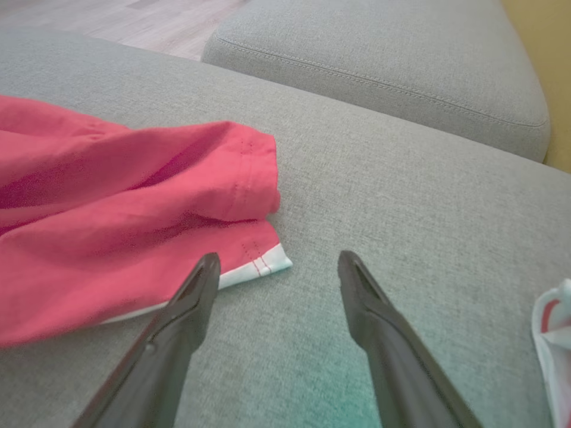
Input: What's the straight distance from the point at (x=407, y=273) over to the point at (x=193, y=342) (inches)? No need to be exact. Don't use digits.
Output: five inches
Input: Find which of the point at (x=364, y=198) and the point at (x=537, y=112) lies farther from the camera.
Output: the point at (x=537, y=112)
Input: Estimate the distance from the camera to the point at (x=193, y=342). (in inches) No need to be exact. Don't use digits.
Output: three inches
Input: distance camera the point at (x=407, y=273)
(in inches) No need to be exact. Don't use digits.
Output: six inches
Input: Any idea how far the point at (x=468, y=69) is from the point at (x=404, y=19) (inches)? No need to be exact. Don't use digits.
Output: six inches
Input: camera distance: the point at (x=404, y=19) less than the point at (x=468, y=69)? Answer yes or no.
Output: no
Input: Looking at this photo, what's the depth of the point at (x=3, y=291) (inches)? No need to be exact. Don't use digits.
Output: four inches
